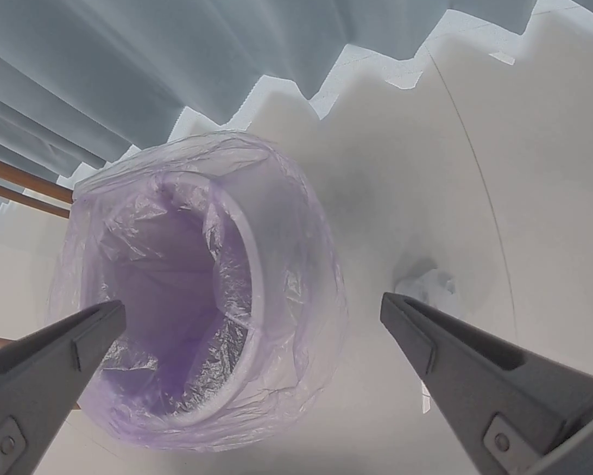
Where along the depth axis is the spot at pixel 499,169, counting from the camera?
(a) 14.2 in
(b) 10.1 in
(a)
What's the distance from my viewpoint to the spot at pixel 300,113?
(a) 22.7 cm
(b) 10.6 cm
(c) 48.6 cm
(c)
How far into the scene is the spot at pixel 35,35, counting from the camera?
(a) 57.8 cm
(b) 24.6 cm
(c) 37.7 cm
(b)
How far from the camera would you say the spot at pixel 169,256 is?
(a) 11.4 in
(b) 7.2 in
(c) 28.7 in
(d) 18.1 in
(a)
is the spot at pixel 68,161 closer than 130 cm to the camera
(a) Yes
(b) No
(a)
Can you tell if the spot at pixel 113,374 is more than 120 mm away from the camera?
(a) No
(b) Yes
(b)
